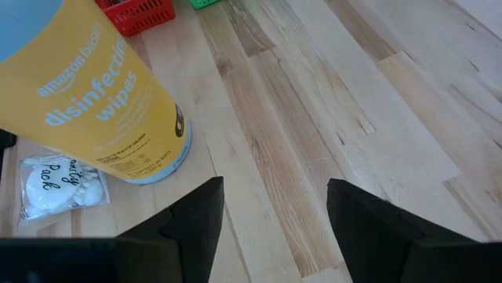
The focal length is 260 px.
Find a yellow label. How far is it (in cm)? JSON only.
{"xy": [88, 103], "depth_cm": 16.9}
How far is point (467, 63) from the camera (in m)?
0.279
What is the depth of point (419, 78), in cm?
28.3
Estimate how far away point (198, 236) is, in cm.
7.3
